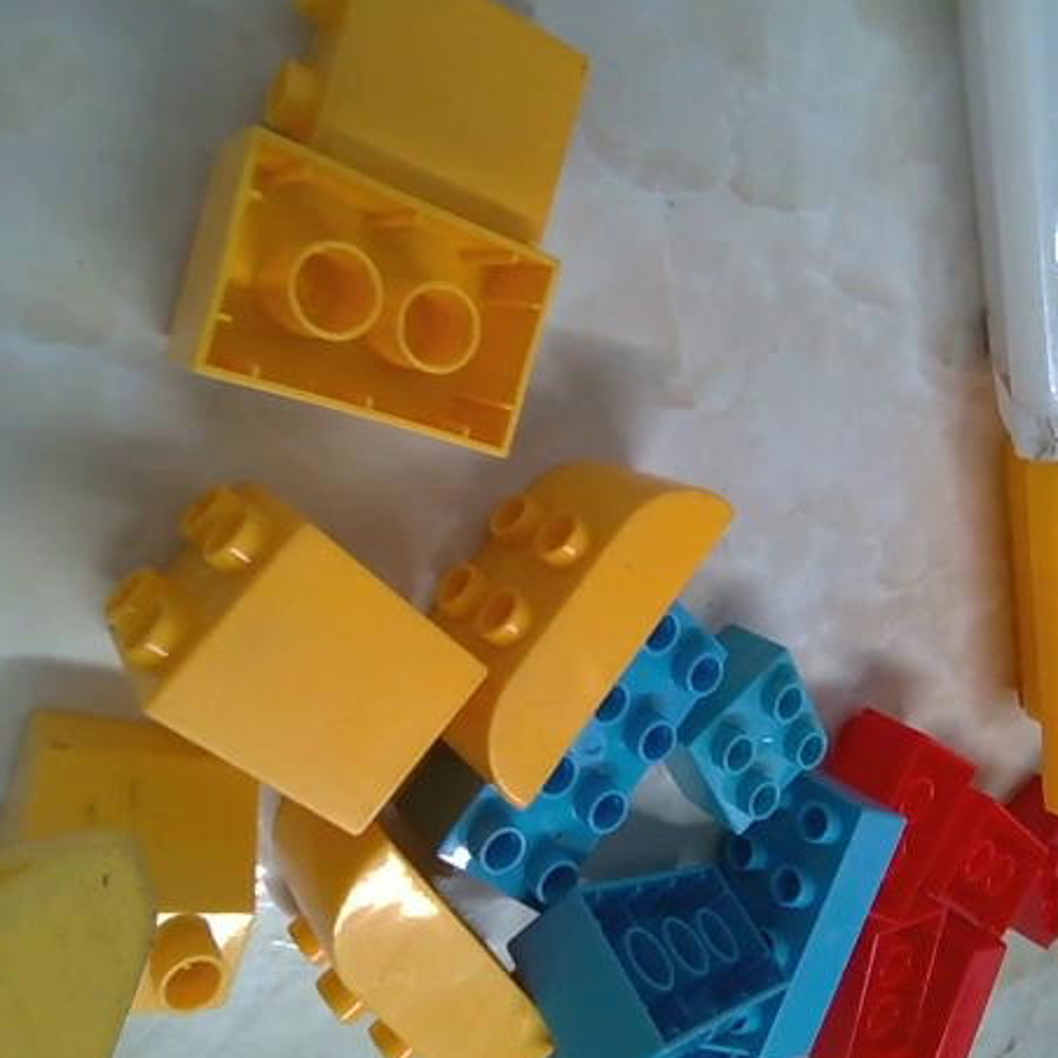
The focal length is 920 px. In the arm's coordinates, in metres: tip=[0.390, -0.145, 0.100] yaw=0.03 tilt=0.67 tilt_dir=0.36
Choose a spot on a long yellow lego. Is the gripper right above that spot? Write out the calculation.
Long yellow lego: at (272, 651)
Going straight down, the gripper lands at: (396, 710)
Offset right in the image: about -0.017 m
Offset up in the image: about 0.013 m
Image right, in the arm's axes = (cos(yaw), sin(yaw)) = (cos(0.03), sin(0.03)) = (1.000, 0.030)
Image up, in the arm's axes = (-sin(yaw), cos(yaw)) = (-0.030, 1.000)
Move = offset right * image right + offset up * image up = -0.017 * (1.000, 0.030) + 0.013 * (-0.030, 1.000) = (-0.017, 0.012) m
Goal = tip + move = (0.390, -0.145) + (-0.017, 0.012) = (0.373, -0.133) m
Distance to move = sqrt((-0.017)^2 + 0.012^2) = 0.021 m
Lined up (within 0.02 m)? 0.021 >= 0.02, so no
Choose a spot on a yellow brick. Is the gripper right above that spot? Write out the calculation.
Yellow brick: at (595, 551)
Going straight down, the gripper lands at: (396, 710)
Offset right in the image: about 0.037 m
Offset up in the image: about 0.018 m
Image right, in the arm's axes = (cos(yaw), sin(yaw)) = (cos(0.03), sin(0.03)) = (1.000, 0.030)
Image up, in the arm's axes = (-sin(yaw), cos(yaw)) = (-0.030, 1.000)
Move = offset right * image right + offset up * image up = 0.037 * (1.000, 0.030) + 0.018 * (-0.030, 1.000) = (0.036, 0.019) m
Goal = tip + move = (0.390, -0.145) + (0.036, 0.019) = (0.426, -0.126) m
Distance to move = sqrt(0.036^2 + 0.019^2) = 0.041 m
Lined up (within 0.02 m)? 0.041 >= 0.02, so no
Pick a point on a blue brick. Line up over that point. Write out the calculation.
Blue brick: at (750, 738)
Going straight down, the gripper lands at: (396, 710)
Offset right in the image: about 0.080 m
Offset up in the image: about -0.030 m
Image right, in the arm's axes = (cos(yaw), sin(yaw)) = (cos(0.03), sin(0.03)) = (1.000, 0.030)
Image up, in the arm's axes = (-sin(yaw), cos(yaw)) = (-0.030, 1.000)
Move = offset right * image right + offset up * image up = 0.080 * (1.000, 0.030) + (-0.030) * (-0.030, 1.000) = (0.081, -0.028) m
Goal = tip + move = (0.390, -0.145) + (0.081, -0.028) = (0.471, -0.173) m
Distance to move = sqrt(0.081^2 + (-0.028)^2) = 0.086 m
Lined up before moving (within 0.02 m)? 0.086 >= 0.02, so no
